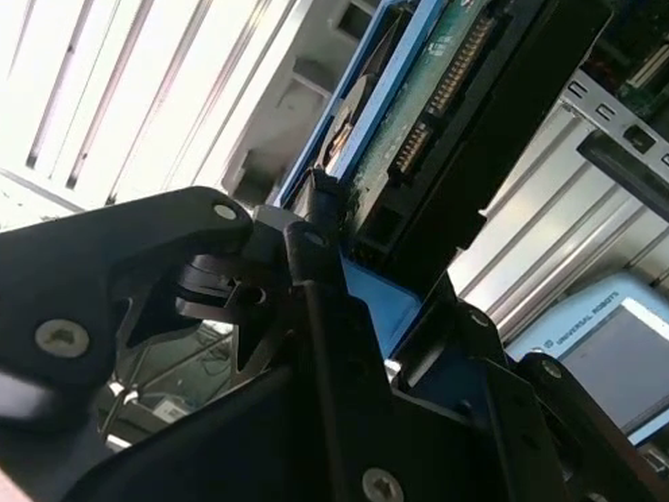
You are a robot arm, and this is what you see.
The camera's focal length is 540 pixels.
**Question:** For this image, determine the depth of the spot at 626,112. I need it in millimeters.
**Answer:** 297

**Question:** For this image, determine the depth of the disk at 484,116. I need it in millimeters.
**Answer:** 123

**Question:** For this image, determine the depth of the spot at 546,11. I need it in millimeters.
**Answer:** 115

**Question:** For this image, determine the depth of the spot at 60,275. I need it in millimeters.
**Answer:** 76

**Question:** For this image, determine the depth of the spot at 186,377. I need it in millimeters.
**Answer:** 1773

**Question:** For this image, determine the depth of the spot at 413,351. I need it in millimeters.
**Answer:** 132

